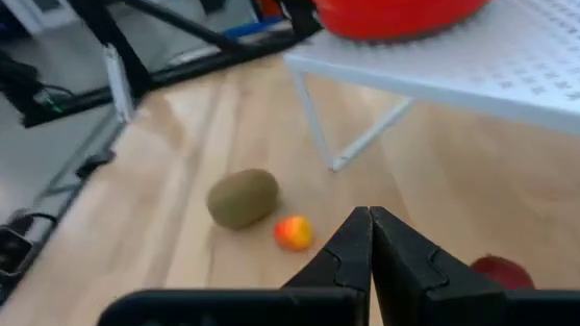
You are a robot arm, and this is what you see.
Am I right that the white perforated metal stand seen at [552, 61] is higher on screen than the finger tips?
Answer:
Yes.
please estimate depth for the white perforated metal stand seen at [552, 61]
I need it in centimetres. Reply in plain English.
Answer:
Looking through the camera, the white perforated metal stand seen at [552, 61] is about 18 cm away.
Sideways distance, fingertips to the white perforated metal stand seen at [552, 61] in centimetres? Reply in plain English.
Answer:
The left/right displacement of the white perforated metal stand seen at [552, 61] relative to the tool tip is 11 cm to the right.
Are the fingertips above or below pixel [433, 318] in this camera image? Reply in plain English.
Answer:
In the camera image, the fingertips are above pixel [433, 318].
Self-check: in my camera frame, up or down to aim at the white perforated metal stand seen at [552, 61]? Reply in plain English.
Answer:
From the wrist cam's viewpoint, getting the tool on the white perforated metal stand seen at [552, 61] means going up.
